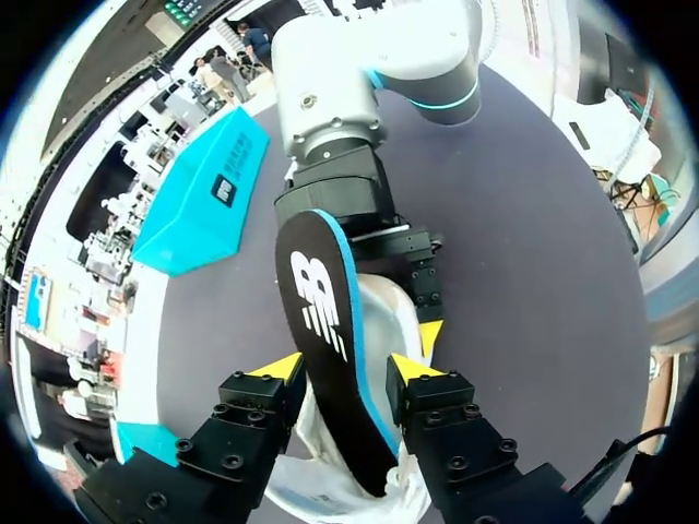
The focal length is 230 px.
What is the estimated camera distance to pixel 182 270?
1.501ft

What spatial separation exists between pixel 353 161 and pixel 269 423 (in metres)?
0.163

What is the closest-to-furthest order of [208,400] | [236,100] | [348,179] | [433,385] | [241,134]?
[433,385]
[348,179]
[208,400]
[241,134]
[236,100]

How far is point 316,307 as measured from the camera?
0.400 feet

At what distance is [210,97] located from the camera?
3989mm

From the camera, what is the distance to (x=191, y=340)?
0.372m

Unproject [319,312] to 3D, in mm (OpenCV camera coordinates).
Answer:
(-15, 24, 120)

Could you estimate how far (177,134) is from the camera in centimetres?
420.6

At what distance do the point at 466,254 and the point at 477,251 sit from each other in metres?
0.014

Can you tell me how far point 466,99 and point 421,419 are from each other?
0.921 feet

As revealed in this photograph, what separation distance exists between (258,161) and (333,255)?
0.501 meters

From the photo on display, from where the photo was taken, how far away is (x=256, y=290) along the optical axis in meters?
0.342

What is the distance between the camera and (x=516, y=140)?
0.843 ft

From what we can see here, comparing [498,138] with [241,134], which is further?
[241,134]

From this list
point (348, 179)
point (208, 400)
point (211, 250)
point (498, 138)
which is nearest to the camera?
point (348, 179)

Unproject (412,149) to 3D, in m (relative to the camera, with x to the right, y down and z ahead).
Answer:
(0.104, -0.191, 0.327)

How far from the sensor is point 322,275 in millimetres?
114

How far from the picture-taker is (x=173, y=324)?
1.392ft

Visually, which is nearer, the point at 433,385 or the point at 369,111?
the point at 433,385

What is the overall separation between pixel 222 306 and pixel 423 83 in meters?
0.431

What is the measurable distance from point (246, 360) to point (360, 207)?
11.46 inches

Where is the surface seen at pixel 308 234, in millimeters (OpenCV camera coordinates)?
(-20, -17, 117)

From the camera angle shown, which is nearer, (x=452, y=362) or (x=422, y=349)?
(x=422, y=349)
